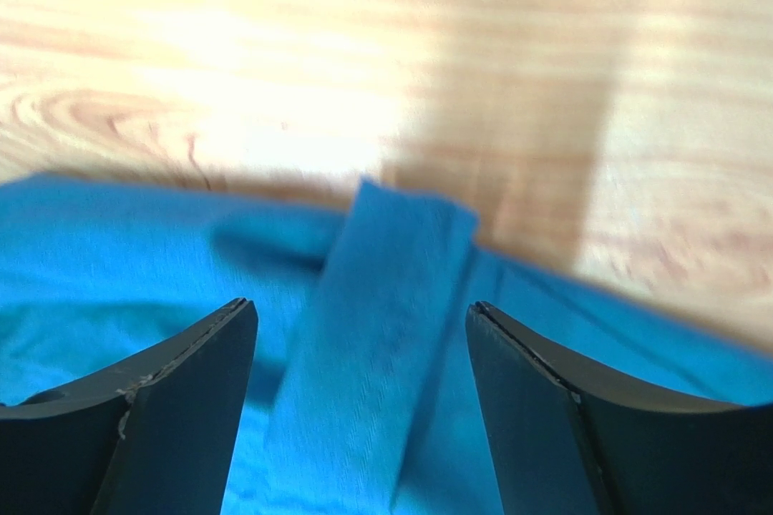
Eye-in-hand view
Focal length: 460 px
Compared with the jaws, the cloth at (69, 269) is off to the left.
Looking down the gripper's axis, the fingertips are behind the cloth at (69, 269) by 1.3 inches.
